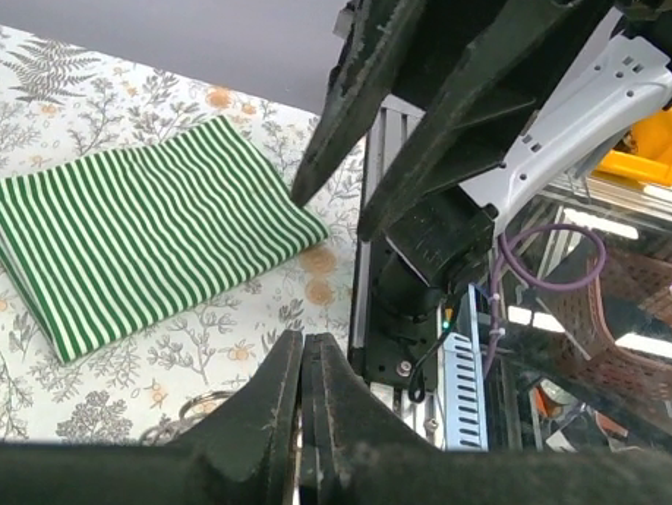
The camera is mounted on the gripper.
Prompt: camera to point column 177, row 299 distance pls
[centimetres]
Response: Around 49.2cm.

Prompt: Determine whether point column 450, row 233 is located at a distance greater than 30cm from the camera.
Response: Yep.

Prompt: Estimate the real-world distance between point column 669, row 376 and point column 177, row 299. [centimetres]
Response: About 52.7cm, straight-line.

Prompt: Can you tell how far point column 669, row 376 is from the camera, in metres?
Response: Somewhere near 0.624m.

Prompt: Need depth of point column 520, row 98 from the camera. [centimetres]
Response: I'd estimate 17.9cm.

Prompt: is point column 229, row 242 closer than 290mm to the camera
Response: Nope.

